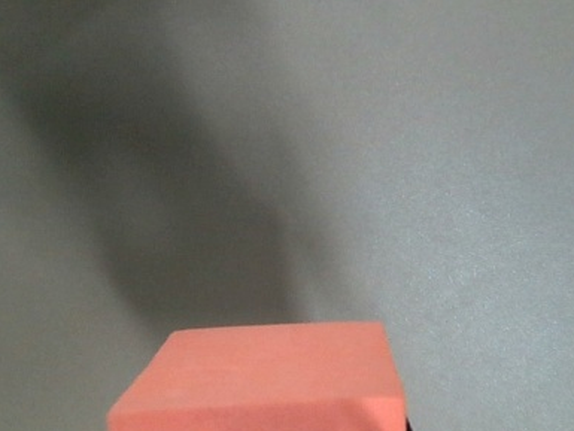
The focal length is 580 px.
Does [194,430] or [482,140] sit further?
[482,140]

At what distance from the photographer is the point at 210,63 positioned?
0.855 feet

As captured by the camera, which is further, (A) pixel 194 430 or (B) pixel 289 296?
(B) pixel 289 296

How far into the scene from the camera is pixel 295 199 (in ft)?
0.856

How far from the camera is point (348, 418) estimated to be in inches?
4.59

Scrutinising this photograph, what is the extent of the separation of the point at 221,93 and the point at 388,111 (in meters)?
0.075

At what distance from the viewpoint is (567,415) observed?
0.256 meters

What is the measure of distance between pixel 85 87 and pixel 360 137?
12.7 centimetres

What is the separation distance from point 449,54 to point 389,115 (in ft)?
0.122

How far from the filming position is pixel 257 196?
0.262 m

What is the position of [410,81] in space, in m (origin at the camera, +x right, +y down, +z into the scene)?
(0.055, -0.059, 0.253)

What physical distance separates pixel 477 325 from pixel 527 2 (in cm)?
14.5

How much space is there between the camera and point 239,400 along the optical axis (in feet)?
0.389

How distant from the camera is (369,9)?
0.253m

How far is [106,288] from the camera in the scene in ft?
0.889

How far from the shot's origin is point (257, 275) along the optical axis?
0.868ft

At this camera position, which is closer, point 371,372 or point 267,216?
point 371,372

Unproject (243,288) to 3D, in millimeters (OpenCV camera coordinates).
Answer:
(-20, 33, 265)

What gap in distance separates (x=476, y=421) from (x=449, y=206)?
0.099 m

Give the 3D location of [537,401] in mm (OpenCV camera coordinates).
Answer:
(114, 85, 257)
